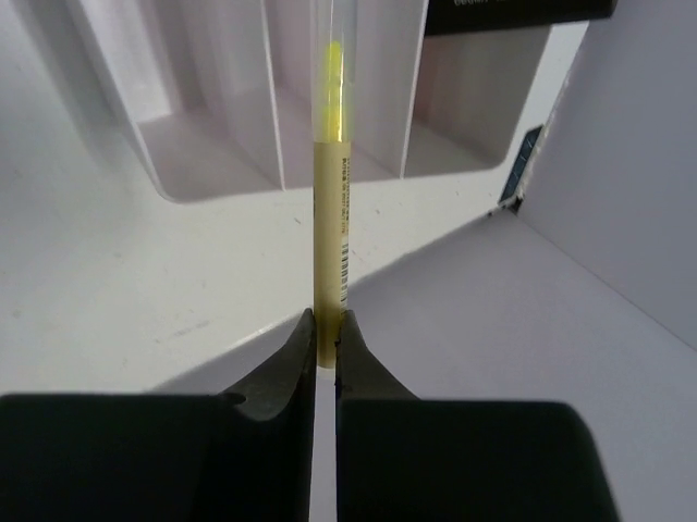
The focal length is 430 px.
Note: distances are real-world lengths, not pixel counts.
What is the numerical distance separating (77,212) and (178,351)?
16.7 centimetres

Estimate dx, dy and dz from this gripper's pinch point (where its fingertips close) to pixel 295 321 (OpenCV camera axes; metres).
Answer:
(-0.053, 0.044, 0.331)

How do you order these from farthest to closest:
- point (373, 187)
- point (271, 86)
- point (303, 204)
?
point (373, 187)
point (303, 204)
point (271, 86)

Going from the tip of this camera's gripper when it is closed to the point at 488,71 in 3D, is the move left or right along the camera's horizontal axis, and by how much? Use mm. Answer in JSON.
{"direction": "right", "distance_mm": 68}

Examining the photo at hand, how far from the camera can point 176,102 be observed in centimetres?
22.6

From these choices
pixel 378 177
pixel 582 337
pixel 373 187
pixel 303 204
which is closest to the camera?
pixel 378 177

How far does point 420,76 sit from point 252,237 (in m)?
0.175

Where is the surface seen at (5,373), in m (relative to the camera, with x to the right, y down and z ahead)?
(-0.226, 0.070, 0.278)

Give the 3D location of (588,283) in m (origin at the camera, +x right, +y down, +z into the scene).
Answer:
(0.320, 0.021, 0.565)

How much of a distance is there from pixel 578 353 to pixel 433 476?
21.34 inches

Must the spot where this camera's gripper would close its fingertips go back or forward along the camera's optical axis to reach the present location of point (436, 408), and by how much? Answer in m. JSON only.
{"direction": "back", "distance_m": 0.116}

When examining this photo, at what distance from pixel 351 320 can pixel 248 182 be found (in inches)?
3.76

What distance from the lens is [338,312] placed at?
0.437 feet

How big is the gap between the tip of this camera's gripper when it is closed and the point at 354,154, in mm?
93

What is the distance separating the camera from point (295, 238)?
0.363m

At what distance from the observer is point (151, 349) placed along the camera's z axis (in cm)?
34.6

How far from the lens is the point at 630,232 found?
0.506 meters

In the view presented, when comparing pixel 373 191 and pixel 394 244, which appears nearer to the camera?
pixel 373 191

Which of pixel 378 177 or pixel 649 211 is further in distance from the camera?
pixel 649 211

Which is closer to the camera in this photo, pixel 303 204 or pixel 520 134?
pixel 303 204

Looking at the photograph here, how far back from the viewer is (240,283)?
35.7 centimetres

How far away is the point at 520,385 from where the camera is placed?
1.533 ft

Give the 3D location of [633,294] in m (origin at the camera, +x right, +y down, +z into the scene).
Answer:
(0.361, 0.034, 0.535)

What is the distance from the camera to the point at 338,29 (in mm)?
106

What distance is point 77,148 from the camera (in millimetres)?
215

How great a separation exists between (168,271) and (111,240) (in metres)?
0.050

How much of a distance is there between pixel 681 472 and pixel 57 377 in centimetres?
56.4
